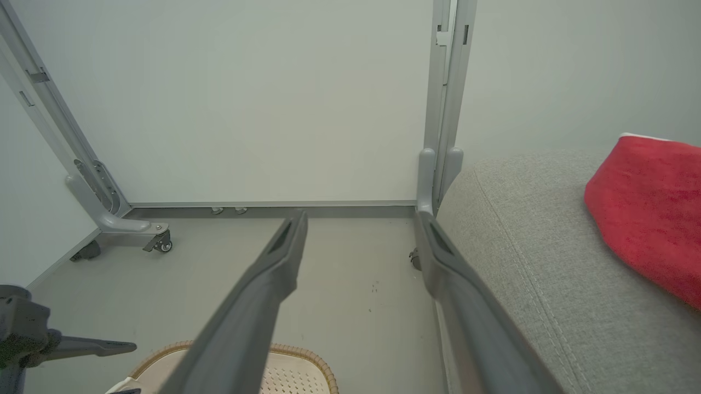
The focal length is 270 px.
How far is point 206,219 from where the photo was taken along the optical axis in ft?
2.933

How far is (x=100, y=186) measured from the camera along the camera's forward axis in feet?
2.584

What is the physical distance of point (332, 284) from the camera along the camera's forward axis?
63.8 centimetres

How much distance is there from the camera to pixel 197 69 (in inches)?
24.31

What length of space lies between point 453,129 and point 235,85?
530mm

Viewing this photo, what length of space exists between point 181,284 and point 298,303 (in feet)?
1.066

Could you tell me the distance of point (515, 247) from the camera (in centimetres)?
26.2

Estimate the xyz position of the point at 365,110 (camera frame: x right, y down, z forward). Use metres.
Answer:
(0.039, -0.206, 0.638)

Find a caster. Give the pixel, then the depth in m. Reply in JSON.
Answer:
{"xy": [156, 240], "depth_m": 0.749}

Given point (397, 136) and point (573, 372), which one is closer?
point (573, 372)

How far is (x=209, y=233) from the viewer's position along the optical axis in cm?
83.4

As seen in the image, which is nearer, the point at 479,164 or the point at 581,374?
the point at 581,374

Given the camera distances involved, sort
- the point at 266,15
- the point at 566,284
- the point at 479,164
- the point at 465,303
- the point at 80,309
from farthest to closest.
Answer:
the point at 80,309 → the point at 266,15 → the point at 479,164 → the point at 566,284 → the point at 465,303

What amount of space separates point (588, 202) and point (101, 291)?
1.009 meters

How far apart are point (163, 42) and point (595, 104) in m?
0.977

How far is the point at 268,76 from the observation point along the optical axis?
61.3 cm

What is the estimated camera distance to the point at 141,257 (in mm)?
771

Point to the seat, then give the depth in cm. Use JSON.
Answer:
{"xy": [547, 263], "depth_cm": 23.2}

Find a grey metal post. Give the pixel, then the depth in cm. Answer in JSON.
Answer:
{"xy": [448, 109], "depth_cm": 61.8}

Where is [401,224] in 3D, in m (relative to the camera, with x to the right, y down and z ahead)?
(0.155, 0.081, 0.787)
